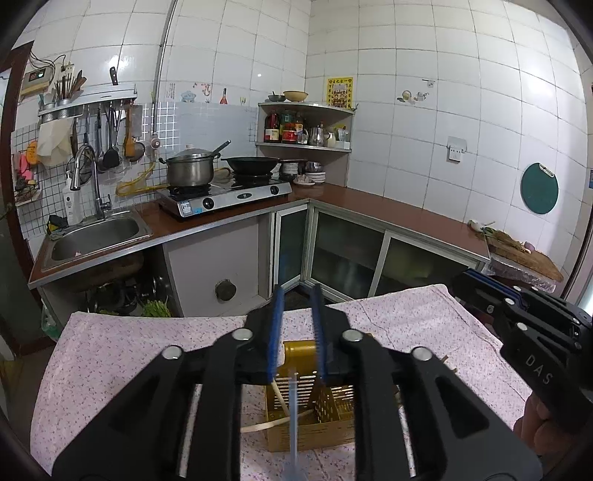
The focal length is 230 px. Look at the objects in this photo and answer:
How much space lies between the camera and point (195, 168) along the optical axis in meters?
0.965

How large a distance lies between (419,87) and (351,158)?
82.8cm

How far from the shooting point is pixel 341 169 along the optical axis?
184.4 cm

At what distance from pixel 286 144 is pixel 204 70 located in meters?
0.821

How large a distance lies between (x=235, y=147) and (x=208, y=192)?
688 millimetres

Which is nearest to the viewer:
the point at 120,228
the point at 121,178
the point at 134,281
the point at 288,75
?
the point at 120,228

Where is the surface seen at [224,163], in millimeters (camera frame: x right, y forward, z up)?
(-497, 1474, 509)

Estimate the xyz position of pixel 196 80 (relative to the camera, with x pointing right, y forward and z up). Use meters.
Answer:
(-0.637, 1.102, 0.999)

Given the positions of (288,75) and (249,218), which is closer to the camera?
(249,218)

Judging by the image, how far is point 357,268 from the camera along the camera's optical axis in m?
1.381

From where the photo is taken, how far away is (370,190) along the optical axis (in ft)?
5.729

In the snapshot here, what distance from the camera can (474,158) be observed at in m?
1.128

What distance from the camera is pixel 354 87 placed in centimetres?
153.3

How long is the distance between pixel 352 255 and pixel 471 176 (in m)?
1.015

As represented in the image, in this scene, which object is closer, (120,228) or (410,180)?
(120,228)

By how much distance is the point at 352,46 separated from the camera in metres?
1.389

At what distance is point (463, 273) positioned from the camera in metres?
0.125

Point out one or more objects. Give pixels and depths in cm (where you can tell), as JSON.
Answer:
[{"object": "chopstick", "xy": [279, 398], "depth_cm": 22.3}, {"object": "blue spoon", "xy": [295, 418]}, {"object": "yellow utensil basket", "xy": [311, 437]}, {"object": "flowered tablecloth", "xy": [130, 355], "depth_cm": 30.4}]
